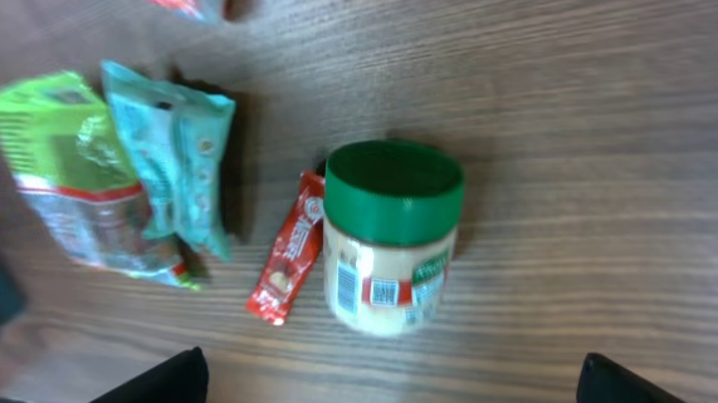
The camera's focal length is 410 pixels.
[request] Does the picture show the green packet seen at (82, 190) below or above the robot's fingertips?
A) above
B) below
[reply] A
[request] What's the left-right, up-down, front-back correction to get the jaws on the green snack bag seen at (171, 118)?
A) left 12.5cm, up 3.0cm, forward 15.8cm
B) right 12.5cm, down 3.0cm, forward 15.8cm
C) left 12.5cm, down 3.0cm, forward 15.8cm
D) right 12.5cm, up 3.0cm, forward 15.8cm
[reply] A
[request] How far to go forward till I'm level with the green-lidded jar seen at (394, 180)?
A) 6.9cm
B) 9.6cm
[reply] B
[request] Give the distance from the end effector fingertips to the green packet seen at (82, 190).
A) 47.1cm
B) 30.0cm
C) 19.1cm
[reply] B
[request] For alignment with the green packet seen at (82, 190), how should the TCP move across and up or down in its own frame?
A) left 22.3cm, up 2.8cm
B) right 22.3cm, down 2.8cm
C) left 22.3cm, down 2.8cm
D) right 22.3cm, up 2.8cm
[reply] C
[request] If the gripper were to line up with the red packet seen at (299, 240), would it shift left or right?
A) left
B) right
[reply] A
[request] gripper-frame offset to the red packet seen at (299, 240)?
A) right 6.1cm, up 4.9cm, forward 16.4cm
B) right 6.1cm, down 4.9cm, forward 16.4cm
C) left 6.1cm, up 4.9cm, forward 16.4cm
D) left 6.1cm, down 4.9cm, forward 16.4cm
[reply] D
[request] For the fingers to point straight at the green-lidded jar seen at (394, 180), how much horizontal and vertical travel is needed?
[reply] right 0.0cm, up 1.4cm
